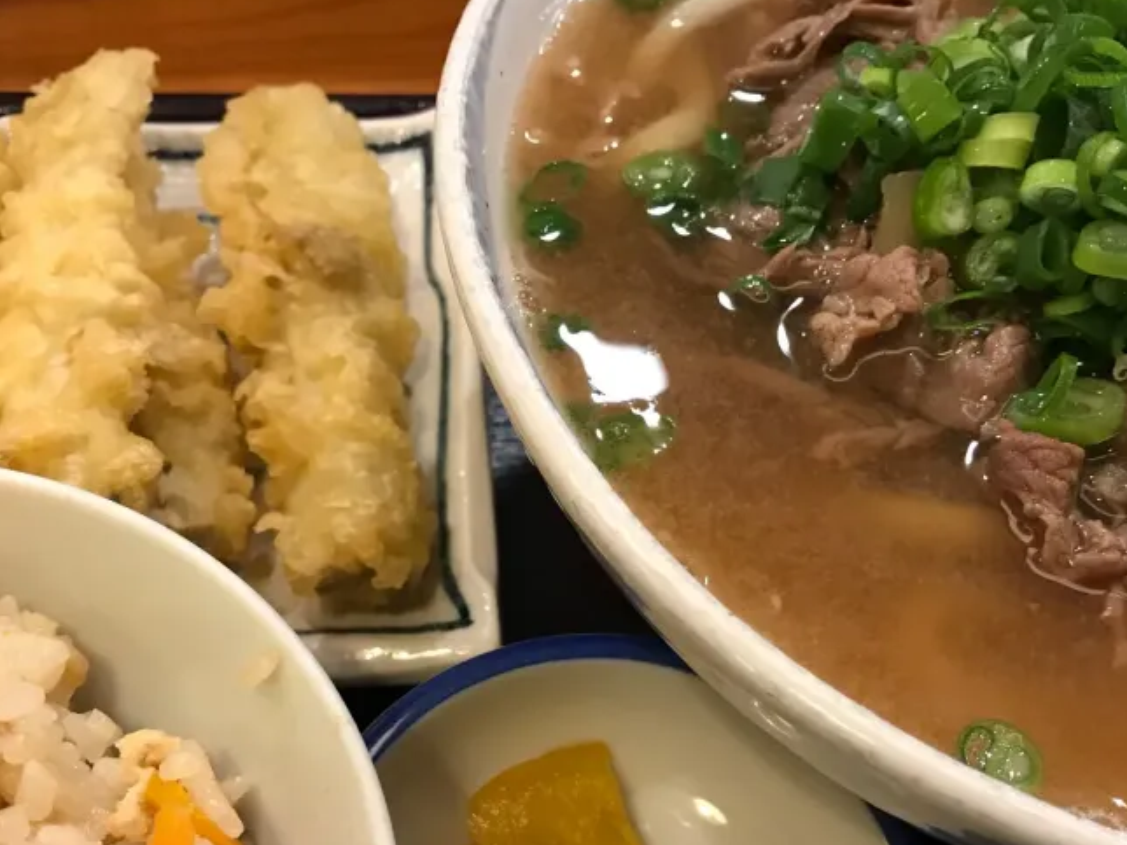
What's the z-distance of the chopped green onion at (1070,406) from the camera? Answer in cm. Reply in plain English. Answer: The depth of the chopped green onion at (1070,406) is 30.2 cm.
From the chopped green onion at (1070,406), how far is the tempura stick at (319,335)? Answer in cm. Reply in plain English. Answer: The distance of the chopped green onion at (1070,406) from the tempura stick at (319,335) is about 13.3 cm.
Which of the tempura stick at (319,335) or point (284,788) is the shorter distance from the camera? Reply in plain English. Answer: Depth-wise, of the tempura stick at (319,335) and point (284,788), the nearer is point (284,788).
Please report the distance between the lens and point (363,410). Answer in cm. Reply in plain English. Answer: The z-distance from the camera to point (363,410) is 36.0 cm.
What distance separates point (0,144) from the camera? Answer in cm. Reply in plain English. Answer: From the viewpoint of this photo, point (0,144) is 38.5 cm away.
